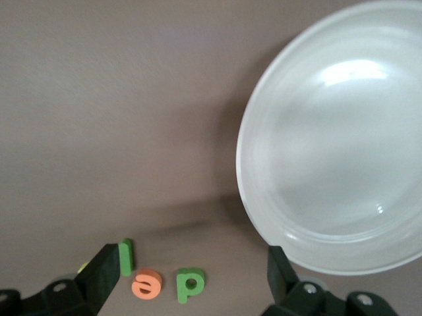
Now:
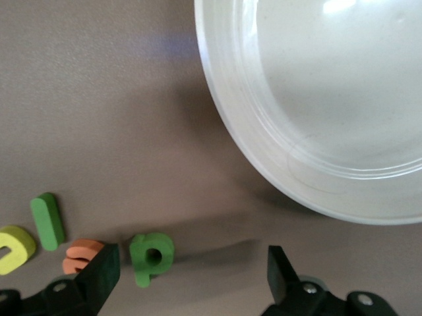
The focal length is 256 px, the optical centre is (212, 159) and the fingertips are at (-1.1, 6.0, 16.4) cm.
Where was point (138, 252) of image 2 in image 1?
[181, 280]
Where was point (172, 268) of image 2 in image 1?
[203, 291]
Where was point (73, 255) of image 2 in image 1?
[139, 280]
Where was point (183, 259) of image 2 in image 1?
[210, 286]
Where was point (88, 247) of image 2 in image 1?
[149, 275]
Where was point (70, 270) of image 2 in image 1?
[136, 289]
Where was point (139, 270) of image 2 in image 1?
[181, 293]
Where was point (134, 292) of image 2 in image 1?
[174, 307]
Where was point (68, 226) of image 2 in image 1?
[137, 259]
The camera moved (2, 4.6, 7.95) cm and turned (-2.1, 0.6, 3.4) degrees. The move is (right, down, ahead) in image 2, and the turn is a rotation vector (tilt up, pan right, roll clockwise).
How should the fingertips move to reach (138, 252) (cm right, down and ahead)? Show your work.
Same point in image 1: (181, 280)
Lens distortion: small
Without the rotation = (181, 280) rotated by (2.1, -0.6, -3.4) degrees = (186, 271)
Shift in x = 186 − 138 = 48 px
Pixels from centre = 186 − 212 = -26 px
Depth = (focal length × move right − pixels from centre × move ahead) ÷ shift = (256 × 2 − (-26) × 7.95) ÷ 48 = (512 − (-206.7)) ÷ 48 = 718.7 ÷ 48 = 15.0 cm
Right of the camera = (x − centre x) × depth ÷ focal length = (138 − 212) × 15.0 ÷ 256 = -4.3 cm
Down from the camera = (y − centre y) × depth ÷ focal length = (252 − 159) × 15.0 ÷ 256 = 5.4 cm
From the fingertips = (right, down, depth) − fingertips = (-4.3, 5.4, 15.0) − (-1.1, 6.0, 16.4) = (-3.2, -0.6, -1.4) cm
Would the fingertips close on that exact spot? maybe
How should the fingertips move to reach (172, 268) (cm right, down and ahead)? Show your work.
Same point in image 1: (203, 291)
Lens distortion: small
Without the rotation = (203, 291) rotated by (2.1, -0.6, -3.4) degrees = (208, 280)
Shift in x = 208 − 172 = 36 px
Pixels from centre = 208 − 212 = -4 px
Depth = (focal length × move right − pixels from centre × move ahead) ÷ shift = (256 × 2 − (-4) × 7.95) ÷ 36 = (512 − (-31.8)) ÷ 36 = 543.8 ÷ 36 = 15.1 cm
Right of the camera = (x − centre x) × depth ÷ focal length = (172 − 212) × 15.1 ÷ 256 = -2.4 cm
Down from the camera = (y − centre y) × depth ÷ focal length = (268 − 159) × 15.1 ÷ 256 = 6.4 cm
From the fingertips = (right, down, depth) − fingertips = (-2.4, 6.4, 15.1) − (-1.1, 6.0, 16.4) = (-1.3, 0.4, -1.3) cm
Would the fingertips close on that exact spot? yes
